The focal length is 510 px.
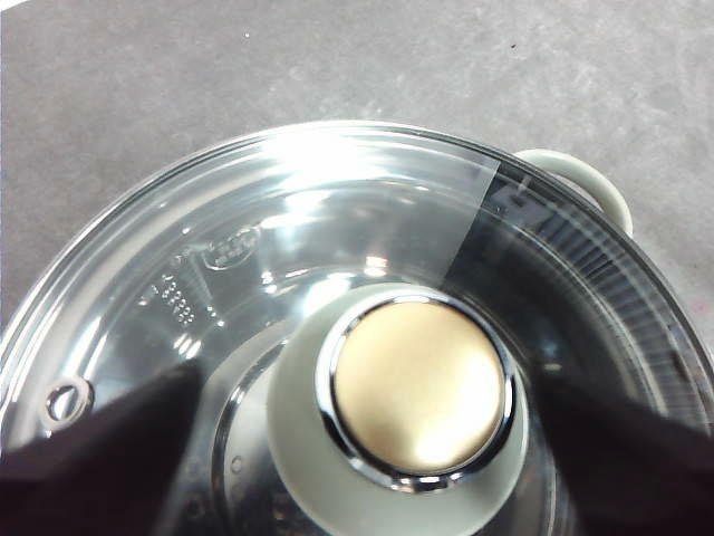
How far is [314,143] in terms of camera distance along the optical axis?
0.21m

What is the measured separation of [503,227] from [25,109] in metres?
0.36

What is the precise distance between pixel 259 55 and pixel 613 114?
298mm

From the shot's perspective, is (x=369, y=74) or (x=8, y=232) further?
(x=369, y=74)

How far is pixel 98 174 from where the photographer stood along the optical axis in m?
0.35

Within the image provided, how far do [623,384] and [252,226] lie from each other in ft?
0.54

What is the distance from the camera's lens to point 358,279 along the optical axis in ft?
0.77

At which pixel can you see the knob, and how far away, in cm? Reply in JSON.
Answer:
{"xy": [407, 408], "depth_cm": 11.4}

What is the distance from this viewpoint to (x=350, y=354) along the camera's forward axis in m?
0.12

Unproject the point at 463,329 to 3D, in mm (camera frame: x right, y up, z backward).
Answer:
(24, -15, -123)

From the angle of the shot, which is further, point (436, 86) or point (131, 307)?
point (436, 86)

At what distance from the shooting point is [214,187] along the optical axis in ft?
0.66

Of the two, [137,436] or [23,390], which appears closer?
[137,436]

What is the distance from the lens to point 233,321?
0.23 meters

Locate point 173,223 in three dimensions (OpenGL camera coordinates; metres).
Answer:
(-0.074, 0.017, -0.195)

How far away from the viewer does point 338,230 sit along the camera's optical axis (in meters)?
0.22

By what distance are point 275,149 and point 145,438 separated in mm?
140

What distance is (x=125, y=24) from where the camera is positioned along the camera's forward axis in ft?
1.38
